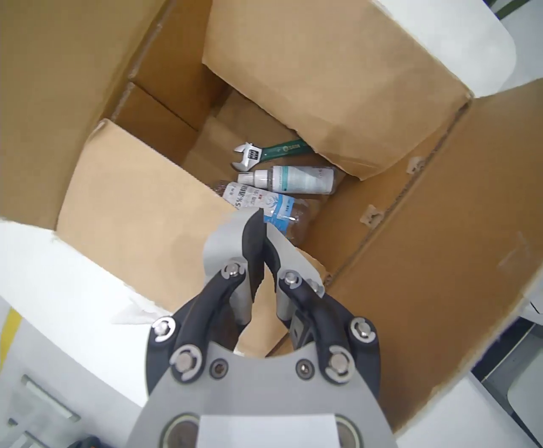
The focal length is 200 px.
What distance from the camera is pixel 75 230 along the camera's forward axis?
0.599ft

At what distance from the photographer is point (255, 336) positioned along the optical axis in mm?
186

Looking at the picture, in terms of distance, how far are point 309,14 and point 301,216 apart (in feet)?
0.656

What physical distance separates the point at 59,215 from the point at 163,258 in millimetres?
113

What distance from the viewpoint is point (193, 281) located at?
0.585 ft

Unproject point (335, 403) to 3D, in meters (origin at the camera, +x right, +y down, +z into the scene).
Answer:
(0.019, 0.048, 0.053)

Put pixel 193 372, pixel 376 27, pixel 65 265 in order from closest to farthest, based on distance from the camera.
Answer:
pixel 193 372 < pixel 376 27 < pixel 65 265

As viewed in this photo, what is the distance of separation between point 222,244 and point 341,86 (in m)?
0.177

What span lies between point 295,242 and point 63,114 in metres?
0.260

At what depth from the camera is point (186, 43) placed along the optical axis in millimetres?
183

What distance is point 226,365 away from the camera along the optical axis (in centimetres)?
6.1

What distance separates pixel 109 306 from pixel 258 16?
475 millimetres

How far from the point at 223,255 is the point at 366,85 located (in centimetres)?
18.2

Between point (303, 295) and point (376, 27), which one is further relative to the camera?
point (376, 27)

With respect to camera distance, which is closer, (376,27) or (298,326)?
(298,326)

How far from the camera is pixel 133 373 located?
0.392 m

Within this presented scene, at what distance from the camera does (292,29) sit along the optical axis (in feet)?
0.530

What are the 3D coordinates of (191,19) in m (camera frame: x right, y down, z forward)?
(-0.065, -0.187, 0.169)

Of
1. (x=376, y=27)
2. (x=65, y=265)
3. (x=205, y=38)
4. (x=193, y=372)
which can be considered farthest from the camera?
(x=65, y=265)

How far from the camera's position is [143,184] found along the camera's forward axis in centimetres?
16.8

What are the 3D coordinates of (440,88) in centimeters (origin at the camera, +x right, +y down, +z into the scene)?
(13.3, -10.5, 14.1)

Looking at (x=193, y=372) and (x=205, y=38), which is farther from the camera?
(x=205, y=38)

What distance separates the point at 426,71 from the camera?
0.139 metres
